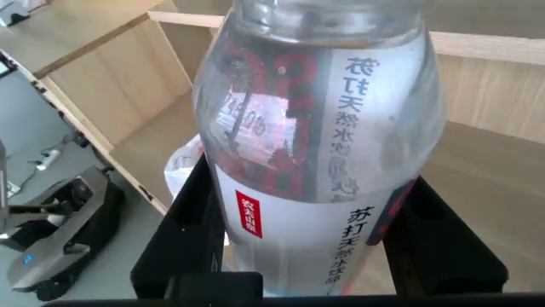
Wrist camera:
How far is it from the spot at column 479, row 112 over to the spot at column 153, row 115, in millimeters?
830

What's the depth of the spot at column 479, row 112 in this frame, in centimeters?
49.2

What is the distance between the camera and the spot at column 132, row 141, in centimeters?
85.1

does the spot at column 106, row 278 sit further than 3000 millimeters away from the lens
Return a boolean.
False

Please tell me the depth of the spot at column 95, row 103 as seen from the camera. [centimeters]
74.7

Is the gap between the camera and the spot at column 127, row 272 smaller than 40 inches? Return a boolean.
False

